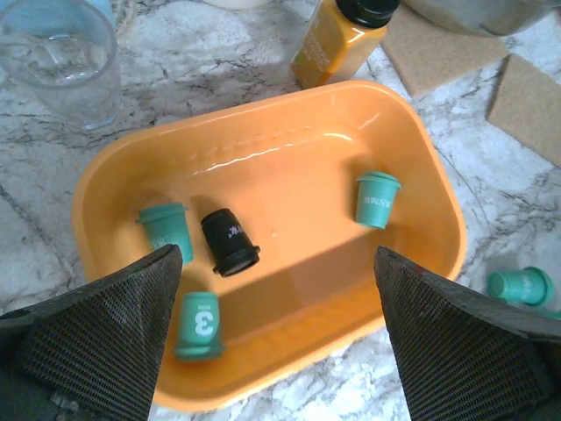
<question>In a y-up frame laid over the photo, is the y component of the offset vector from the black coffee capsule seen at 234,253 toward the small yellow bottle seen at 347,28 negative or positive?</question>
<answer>positive</answer>
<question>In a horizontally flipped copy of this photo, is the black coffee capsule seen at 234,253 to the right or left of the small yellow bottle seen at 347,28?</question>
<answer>right</answer>
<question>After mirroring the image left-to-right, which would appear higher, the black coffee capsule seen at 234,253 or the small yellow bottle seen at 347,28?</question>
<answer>the small yellow bottle</answer>
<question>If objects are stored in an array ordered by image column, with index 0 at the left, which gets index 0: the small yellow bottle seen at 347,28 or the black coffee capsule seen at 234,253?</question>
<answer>the black coffee capsule</answer>
